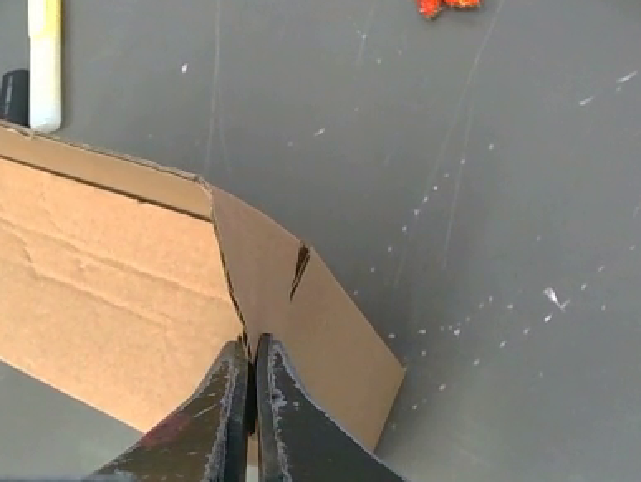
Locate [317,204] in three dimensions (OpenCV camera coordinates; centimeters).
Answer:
(-0.3, -2.1, 37.7)

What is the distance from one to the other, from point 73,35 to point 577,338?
397 mm

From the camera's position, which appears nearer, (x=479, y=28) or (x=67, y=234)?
(x=67, y=234)

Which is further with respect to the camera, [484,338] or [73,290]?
[484,338]

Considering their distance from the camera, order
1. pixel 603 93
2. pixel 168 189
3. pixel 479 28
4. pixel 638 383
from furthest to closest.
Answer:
pixel 479 28 > pixel 603 93 > pixel 638 383 > pixel 168 189

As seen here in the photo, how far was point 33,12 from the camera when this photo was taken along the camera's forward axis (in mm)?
469

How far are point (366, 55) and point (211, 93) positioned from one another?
0.337 ft

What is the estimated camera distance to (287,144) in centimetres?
39.4

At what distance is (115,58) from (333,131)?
179 millimetres

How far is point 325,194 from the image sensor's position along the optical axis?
0.377 meters

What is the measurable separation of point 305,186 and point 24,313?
0.218m

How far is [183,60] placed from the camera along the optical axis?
0.436 metres

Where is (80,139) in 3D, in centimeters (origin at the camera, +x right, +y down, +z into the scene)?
(-16.7, -7.0, 44.3)

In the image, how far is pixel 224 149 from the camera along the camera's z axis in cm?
40.6

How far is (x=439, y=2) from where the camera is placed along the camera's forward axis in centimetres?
38.9

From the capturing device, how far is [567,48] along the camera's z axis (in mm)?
361

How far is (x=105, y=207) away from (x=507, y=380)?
216 mm

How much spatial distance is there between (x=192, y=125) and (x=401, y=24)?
0.470 feet

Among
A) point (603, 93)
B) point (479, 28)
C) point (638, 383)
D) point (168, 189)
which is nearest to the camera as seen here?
point (168, 189)

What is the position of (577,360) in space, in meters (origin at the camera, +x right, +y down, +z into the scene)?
(0.122, 0.057, 0.315)

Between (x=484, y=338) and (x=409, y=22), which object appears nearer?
(x=484, y=338)

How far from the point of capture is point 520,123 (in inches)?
14.04

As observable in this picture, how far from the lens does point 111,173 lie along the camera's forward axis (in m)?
0.188
